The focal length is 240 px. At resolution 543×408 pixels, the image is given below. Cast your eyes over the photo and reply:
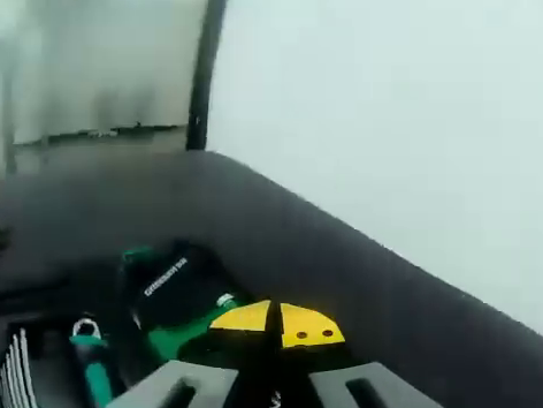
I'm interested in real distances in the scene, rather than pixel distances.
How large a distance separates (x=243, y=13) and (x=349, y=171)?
1.623ft

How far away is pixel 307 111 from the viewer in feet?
1.345

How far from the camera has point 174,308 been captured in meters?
0.157

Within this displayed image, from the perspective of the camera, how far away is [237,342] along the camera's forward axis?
74 mm

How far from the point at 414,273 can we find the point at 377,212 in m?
0.111

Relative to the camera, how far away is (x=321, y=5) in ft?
1.070

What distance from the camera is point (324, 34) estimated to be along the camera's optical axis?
1.120ft

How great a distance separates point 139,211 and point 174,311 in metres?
0.217

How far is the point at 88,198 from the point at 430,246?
0.533m

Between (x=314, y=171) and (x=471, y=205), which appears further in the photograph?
(x=314, y=171)

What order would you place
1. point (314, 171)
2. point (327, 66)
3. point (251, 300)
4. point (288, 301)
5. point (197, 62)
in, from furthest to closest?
point (197, 62), point (314, 171), point (327, 66), point (288, 301), point (251, 300)

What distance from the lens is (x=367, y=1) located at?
0.866 feet

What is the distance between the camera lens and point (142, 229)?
284 millimetres

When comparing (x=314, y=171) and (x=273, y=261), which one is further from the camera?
(x=314, y=171)

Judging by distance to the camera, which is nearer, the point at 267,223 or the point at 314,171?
the point at 267,223

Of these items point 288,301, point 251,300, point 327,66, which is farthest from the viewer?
point 327,66

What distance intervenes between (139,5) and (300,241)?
912 millimetres

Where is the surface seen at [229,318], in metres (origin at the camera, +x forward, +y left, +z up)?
(0.091, 0.017, -0.047)

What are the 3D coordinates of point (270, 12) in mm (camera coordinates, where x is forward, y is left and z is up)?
(418, 5, 425)

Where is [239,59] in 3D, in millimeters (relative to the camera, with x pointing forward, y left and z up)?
(527, 82, 359)

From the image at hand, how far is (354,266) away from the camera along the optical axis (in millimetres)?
282

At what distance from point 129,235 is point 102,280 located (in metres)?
0.120

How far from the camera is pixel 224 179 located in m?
0.487
